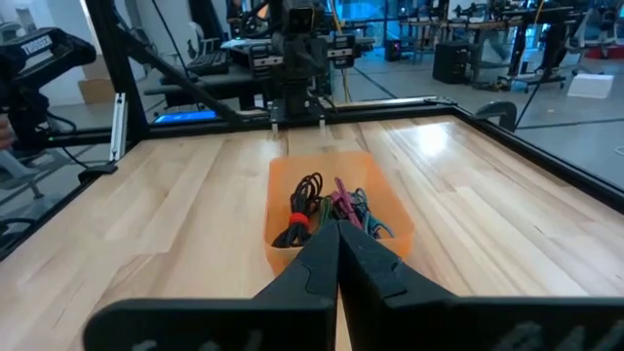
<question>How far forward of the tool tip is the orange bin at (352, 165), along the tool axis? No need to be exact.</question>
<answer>30 centimeters</answer>
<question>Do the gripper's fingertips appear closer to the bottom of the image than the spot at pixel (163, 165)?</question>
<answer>Yes</answer>
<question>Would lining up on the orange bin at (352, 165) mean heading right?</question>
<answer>Yes</answer>
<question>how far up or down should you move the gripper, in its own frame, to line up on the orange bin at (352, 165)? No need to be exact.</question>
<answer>7 centimeters down</answer>
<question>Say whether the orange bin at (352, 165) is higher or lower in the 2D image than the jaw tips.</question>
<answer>Higher</answer>
